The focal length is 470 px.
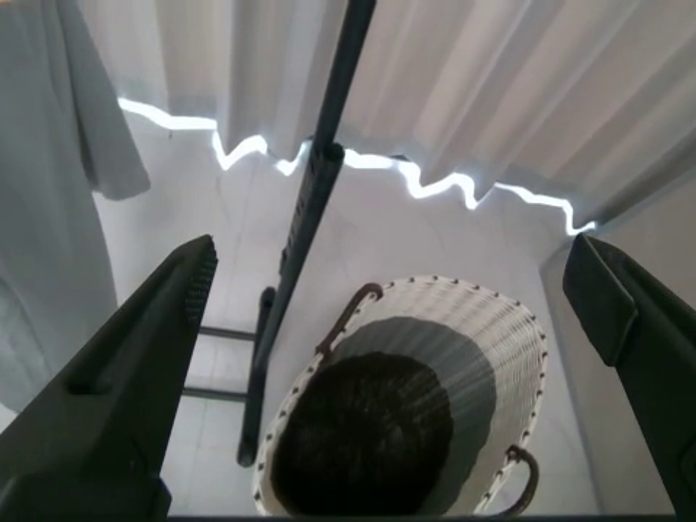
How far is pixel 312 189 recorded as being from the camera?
51.8 centimetres

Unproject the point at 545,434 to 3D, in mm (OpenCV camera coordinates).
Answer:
(509, 447, 1207)

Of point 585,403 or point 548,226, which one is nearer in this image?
point 585,403

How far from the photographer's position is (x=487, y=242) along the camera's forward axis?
1461mm

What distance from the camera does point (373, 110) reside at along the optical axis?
4.377ft

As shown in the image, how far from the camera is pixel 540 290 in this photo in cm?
142.8

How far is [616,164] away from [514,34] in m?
0.641

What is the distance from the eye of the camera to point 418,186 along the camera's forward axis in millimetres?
1496

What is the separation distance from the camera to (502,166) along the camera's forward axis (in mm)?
1409

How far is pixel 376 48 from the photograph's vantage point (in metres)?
1.162

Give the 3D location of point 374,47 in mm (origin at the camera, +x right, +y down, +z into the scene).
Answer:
(64, -527, 1158)

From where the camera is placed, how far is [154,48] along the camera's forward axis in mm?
1200

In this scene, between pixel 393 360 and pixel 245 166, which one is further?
pixel 245 166

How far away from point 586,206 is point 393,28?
0.921 m

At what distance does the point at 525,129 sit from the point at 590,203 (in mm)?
460

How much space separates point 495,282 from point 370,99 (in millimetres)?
639

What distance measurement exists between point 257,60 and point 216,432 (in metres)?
0.879

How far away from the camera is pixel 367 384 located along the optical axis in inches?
43.39

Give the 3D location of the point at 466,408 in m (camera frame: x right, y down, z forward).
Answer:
(0.245, 0.307, 0.983)

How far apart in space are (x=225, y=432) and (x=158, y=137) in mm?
835

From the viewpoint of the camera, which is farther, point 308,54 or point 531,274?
point 531,274
